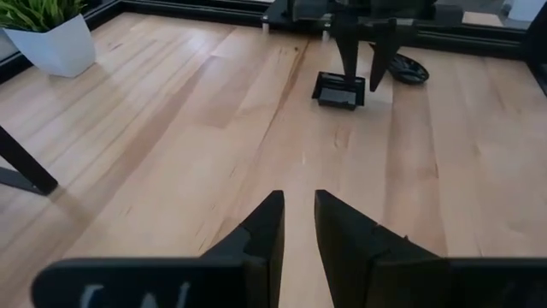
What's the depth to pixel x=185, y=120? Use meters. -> Approx. 0.332 meters
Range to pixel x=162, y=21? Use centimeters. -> Approx. 52.4 centimeters
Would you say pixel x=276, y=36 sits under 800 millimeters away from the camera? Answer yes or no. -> Yes
